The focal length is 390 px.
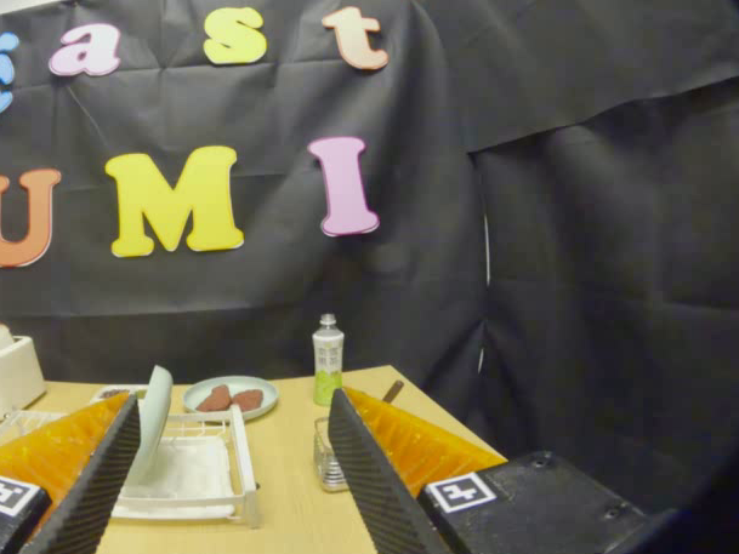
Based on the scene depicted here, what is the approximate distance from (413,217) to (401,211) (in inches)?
1.64

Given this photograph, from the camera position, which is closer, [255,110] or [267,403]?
[267,403]

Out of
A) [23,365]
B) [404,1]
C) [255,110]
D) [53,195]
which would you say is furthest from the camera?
[404,1]

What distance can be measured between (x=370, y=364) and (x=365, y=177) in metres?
0.601

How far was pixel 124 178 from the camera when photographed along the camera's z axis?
82.1 centimetres

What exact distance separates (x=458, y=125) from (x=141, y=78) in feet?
3.153

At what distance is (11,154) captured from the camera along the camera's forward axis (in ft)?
2.175

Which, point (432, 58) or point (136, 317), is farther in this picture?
point (432, 58)

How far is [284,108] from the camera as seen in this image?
968 millimetres

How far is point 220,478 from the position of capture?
0.474m

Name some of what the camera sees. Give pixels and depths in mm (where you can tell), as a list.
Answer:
- pale plate [154,421]
- white dish rack [244,466]: 421 mm
- small clear wire basket [328,460]
- small dish [232,397]: 775 mm
- spoon handle [392,390]
- bottle [328,360]: 758 mm

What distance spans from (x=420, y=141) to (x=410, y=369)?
2.516 ft

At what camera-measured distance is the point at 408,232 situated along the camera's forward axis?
111.9 centimetres

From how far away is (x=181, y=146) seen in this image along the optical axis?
872 mm

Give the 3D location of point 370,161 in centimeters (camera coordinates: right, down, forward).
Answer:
(1.6, -36.1, 105.0)

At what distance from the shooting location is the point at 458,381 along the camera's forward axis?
1201 mm

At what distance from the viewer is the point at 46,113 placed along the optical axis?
69.2 centimetres

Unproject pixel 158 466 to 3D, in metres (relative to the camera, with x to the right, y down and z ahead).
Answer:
(-0.290, 0.351, 0.474)
